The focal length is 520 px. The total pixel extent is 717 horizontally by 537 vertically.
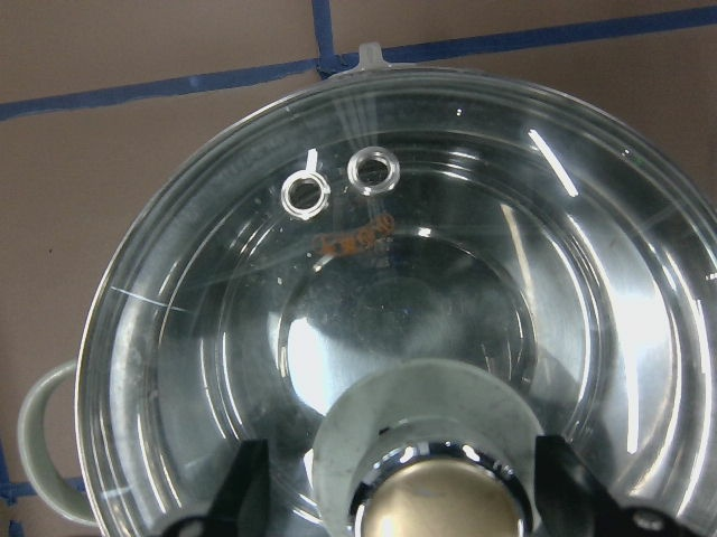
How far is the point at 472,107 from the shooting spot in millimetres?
175

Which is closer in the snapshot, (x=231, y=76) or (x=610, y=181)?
(x=610, y=181)

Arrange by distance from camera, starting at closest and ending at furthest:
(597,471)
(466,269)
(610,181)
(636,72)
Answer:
1. (610,181)
2. (597,471)
3. (466,269)
4. (636,72)

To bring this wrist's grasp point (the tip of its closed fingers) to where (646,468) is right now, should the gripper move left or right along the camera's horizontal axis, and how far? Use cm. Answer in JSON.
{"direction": "right", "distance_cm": 10.1}

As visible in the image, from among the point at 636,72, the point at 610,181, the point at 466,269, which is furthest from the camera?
the point at 636,72

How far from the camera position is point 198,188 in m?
0.18

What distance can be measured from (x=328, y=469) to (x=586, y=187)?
131 mm

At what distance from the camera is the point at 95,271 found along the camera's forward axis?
0.32 meters

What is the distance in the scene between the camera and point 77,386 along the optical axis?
18.2cm

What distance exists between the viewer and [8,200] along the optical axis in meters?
0.31

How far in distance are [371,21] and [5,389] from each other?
1.046 feet

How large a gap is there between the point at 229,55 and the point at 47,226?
151 mm

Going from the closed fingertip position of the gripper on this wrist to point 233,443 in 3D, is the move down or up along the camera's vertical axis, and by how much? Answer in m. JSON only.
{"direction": "down", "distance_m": 0.026}

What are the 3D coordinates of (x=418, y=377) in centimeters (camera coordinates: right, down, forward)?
(1.6, 3.1, 14.7)

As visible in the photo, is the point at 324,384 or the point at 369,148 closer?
the point at 369,148

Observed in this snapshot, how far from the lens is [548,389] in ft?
0.88

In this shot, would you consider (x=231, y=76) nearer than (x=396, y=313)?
No

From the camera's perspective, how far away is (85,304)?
320 millimetres

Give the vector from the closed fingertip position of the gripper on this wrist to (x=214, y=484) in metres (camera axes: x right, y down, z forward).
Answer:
(-0.073, 0.033, 0.057)

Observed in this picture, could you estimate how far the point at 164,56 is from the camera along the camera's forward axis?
30.1 centimetres

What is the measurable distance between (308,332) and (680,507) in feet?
0.59

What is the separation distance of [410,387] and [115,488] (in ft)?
0.40

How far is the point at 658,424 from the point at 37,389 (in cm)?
24.3

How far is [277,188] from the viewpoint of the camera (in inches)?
7.82

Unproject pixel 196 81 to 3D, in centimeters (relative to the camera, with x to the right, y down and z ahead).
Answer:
(-9.5, -10.9, 30.2)

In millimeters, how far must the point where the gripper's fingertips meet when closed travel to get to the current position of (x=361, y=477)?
33

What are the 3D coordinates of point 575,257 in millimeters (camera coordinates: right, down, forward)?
(97, -5, 235)
